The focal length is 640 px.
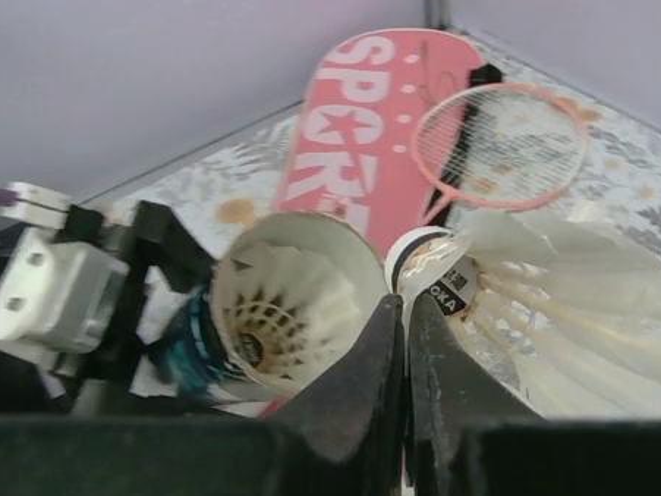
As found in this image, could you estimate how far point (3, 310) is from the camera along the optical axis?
272mm

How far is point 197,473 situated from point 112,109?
0.875 meters

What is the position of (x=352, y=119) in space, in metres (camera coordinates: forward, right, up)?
(0.819, 0.031, 0.166)

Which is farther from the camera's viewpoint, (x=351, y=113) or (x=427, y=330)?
(x=351, y=113)

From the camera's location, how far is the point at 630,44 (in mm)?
746

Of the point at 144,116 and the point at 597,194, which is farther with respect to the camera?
the point at 144,116

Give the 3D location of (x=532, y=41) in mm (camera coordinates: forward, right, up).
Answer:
(890, 297, 302)

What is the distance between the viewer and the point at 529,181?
2.361 feet

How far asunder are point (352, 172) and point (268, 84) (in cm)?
28.1

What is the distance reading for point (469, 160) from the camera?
755mm

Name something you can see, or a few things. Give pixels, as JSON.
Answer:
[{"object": "shuttlecock", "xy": [554, 297]}]

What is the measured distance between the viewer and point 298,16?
91.2 centimetres

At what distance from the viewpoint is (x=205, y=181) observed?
801 mm

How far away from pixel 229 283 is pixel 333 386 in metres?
0.136

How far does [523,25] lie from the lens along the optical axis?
0.891 metres

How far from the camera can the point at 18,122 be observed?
792mm

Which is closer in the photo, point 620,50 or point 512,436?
point 512,436

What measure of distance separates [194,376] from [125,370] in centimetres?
8.6
